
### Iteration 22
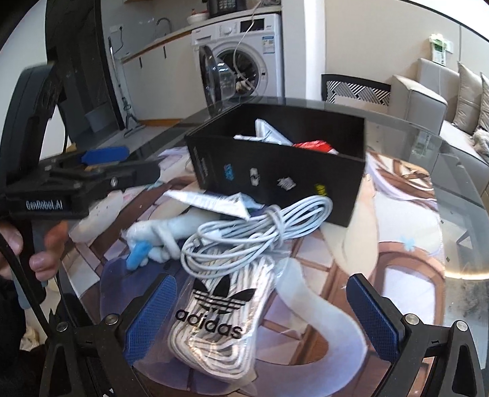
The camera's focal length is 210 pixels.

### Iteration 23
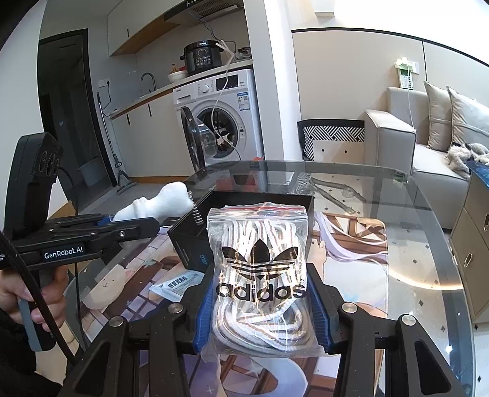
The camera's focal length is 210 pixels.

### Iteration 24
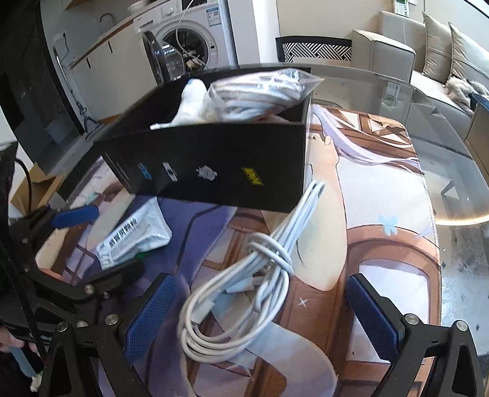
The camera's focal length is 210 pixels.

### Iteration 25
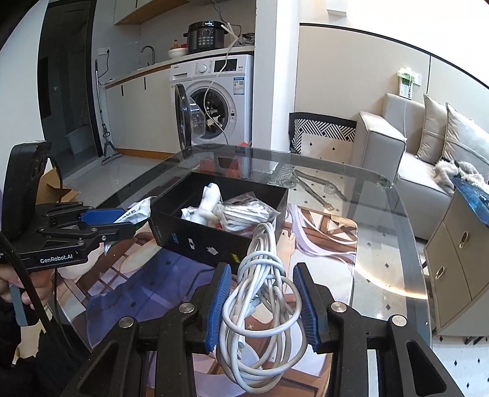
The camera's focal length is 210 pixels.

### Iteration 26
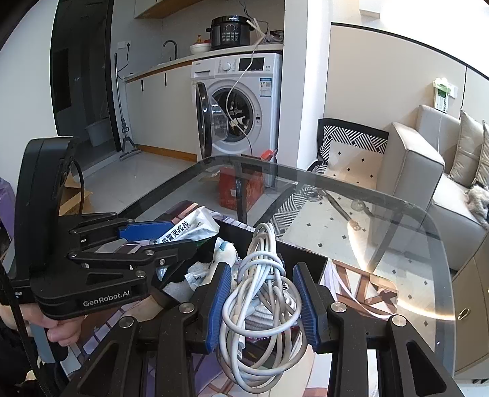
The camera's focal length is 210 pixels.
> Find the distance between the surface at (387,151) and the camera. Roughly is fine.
1056 millimeters.
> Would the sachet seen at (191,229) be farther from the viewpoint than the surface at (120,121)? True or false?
False.
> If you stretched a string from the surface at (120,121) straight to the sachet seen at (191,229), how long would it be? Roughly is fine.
2309 millimeters.
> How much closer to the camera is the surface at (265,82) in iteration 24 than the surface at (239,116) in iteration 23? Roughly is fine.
1083 millimeters.
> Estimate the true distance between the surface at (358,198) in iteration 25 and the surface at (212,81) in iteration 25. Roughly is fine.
1099 millimeters.
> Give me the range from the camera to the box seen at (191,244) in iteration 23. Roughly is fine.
256 millimeters.
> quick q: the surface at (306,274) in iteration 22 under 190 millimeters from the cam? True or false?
True.
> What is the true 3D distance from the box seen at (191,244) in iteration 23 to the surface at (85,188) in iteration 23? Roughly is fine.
3320 millimeters.
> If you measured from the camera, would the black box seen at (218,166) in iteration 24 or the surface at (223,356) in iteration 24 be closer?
The surface at (223,356) in iteration 24.
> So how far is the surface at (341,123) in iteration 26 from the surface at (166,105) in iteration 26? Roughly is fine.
1428 millimeters.
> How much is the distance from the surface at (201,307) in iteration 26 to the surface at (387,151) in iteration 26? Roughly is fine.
1381 millimeters.
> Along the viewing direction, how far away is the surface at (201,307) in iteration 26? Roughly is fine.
78 millimeters.
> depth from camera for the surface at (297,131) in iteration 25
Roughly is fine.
1586 millimeters.
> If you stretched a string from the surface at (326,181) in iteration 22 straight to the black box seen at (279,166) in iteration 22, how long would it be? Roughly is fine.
42 millimeters.
